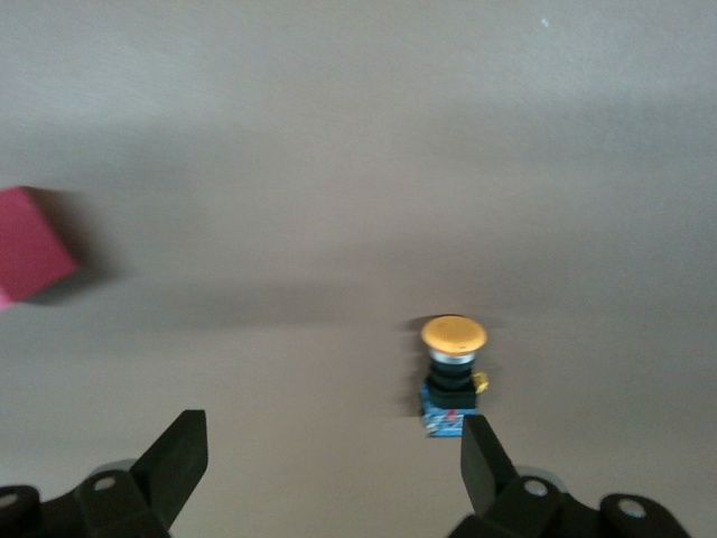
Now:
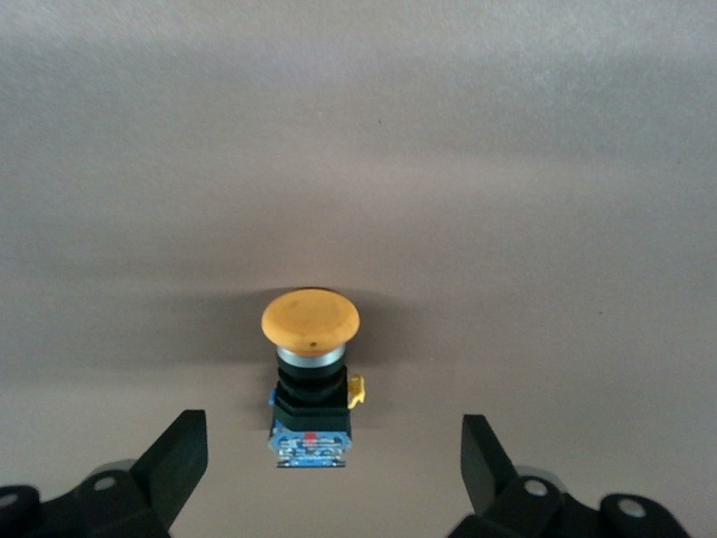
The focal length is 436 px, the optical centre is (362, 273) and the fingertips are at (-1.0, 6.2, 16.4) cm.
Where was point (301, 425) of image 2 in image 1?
[446, 404]
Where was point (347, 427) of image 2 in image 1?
[475, 406]
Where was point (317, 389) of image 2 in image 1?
[457, 379]
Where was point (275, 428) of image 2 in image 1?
[428, 407]
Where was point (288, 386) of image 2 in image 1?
[437, 377]
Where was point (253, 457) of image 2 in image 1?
[411, 429]
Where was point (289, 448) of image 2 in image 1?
[437, 422]
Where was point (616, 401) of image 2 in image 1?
[662, 391]
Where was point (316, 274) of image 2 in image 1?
[454, 306]
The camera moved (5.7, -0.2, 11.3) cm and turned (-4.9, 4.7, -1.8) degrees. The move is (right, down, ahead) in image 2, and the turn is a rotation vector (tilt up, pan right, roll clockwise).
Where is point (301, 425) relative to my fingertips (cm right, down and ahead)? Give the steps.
In image 1: (446, 404)
Lens distortion: small
With the camera's turn undone = (446, 404) rotated by (4.9, -4.7, 1.8) degrees = (405, 365)
Disparity in x = 405 - 301 = 104 px
Pixels from centre = 405 - 362 = 43 px
Depth = (focal length * move right - pixels from centre * move ahead) / disparity = (436 * 5.7 - 43 * 11.3) / 104 = (2485.2 - 485.9) / 104 = 1999.3 / 104 = 19.2 cm
Right of the camera = (x - centre x) * depth / focal length = (301 - 362) * 19.2 / 436 = -2.7 cm
Down from the camera = (y - centre y) * depth / focal length = (425 - 273) * 19.2 / 436 = 6.7 cm
Offset = (right, down, depth) - fingertips = (-2.7, 6.7, 19.2) - (-1.0, 6.2, 16.4) = (-1.7, 0.5, 2.8) cm
Between the fingers? no
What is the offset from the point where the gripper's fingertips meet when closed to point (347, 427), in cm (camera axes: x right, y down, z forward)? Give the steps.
In image 1: (475, 406)
Lens distortion: small
With the camera's turn undone = (475, 406) rotated by (4.9, -4.7, 1.8) degrees = (432, 367)
Disparity in x = 432 - 347 = 85 px
Pixels from centre = 432 - 362 = 70 px
Depth = (focal length * move right - pixels from centre * move ahead) / disparity = (436 * 5.7 - 70 * 11.3) / 85 = (2485.2 - 791) / 85 = 1694.2 / 85 = 19.9 cm
Right of the camera = (x - centre x) * depth / focal length = (347 - 362) * 19.9 / 436 = -0.7 cm
Down from the camera = (y - centre y) * depth / focal length = (427 - 273) * 19.9 / 436 = 7.0 cm
Offset = (right, down, depth) - fingertips = (-0.7, 7.0, 19.9) - (-1.0, 6.2, 16.4) = (0.3, 0.8, 3.5) cm
Between the fingers? no
